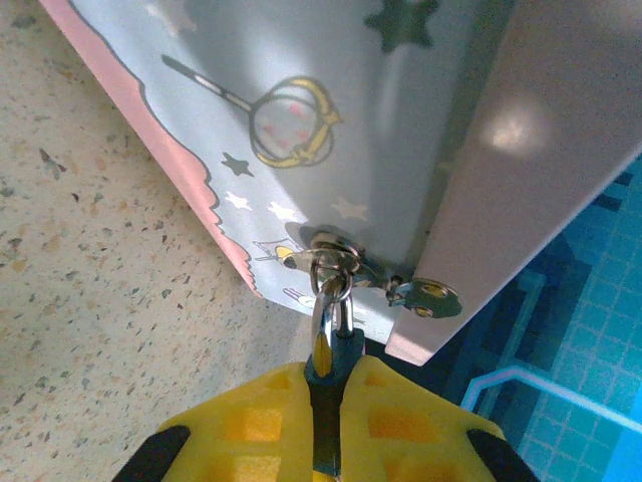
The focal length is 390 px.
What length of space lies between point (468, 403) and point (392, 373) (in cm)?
60.5

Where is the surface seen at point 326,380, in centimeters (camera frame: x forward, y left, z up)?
(7.9, -0.1, -2.8)

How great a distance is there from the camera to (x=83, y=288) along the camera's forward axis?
0.093 meters

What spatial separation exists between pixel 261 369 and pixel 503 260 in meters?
0.217

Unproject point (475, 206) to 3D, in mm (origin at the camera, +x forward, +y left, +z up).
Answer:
(56, -22, 5)

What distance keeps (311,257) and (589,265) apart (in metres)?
0.641

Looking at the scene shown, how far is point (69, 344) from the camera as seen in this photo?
0.096 meters

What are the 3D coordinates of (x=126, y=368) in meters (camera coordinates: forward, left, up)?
(0.121, 0.060, -0.040)

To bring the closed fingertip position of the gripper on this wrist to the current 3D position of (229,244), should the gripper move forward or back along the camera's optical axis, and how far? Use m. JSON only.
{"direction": "forward", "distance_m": 0.024}

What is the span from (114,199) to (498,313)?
623 mm

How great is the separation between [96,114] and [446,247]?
0.074 meters

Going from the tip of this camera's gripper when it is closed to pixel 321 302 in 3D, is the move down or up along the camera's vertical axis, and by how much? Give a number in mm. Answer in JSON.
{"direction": "up", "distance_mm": 21}

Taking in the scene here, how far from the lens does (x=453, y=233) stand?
6.4 centimetres

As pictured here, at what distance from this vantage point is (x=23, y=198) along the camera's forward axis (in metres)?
0.072

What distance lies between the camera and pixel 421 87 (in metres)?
0.043

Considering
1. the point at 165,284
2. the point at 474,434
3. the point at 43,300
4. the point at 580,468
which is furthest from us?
the point at 580,468

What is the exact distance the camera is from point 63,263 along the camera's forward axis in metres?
0.085

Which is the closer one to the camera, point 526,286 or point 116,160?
point 116,160

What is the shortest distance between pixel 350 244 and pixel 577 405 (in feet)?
2.155

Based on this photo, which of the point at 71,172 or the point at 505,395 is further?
the point at 505,395

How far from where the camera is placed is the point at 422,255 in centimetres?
7.4

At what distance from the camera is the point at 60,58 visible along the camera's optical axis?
6.8cm

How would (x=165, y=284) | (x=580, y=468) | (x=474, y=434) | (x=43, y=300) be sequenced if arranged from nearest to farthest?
1. (x=474, y=434)
2. (x=43, y=300)
3. (x=165, y=284)
4. (x=580, y=468)

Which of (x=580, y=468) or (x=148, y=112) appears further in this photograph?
(x=580, y=468)

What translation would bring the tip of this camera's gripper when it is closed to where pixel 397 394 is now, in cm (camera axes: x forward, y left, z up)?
(-2.0, -1.3, 0.5)

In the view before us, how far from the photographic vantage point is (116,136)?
0.085 m

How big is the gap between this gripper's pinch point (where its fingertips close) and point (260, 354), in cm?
15.6
